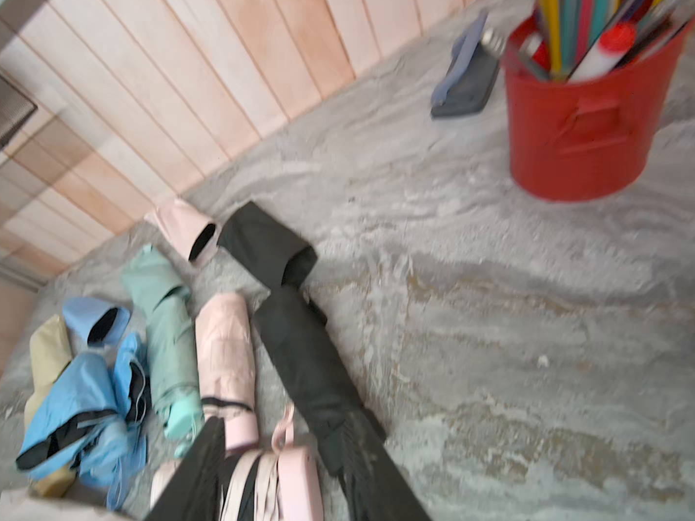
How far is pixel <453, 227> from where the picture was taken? ~34.9 centimetres.
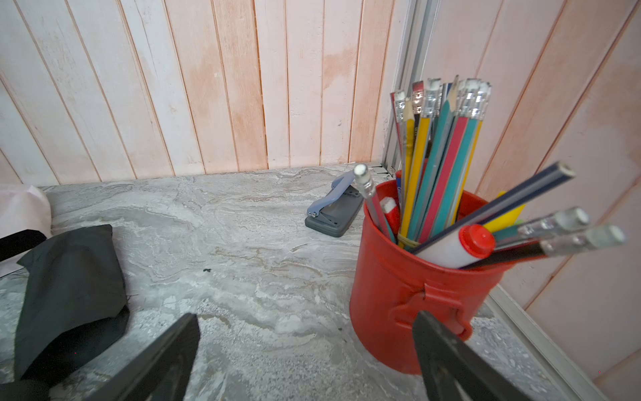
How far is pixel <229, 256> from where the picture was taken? ~29.3 centimetres.
